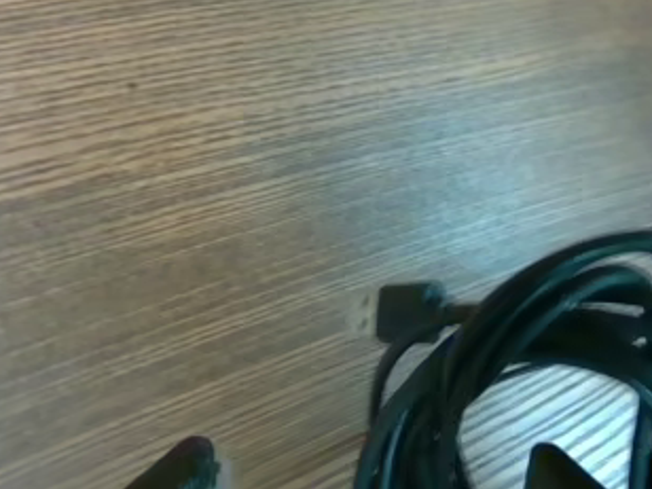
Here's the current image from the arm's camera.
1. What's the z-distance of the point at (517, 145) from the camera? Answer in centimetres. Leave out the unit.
31.1
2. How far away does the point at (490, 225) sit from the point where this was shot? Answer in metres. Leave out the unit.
0.303
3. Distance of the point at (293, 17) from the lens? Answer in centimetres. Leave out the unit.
26.8
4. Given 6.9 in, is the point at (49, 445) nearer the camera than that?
no
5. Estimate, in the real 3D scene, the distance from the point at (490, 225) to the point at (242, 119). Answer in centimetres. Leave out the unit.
12.0
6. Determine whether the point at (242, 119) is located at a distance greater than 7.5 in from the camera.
yes
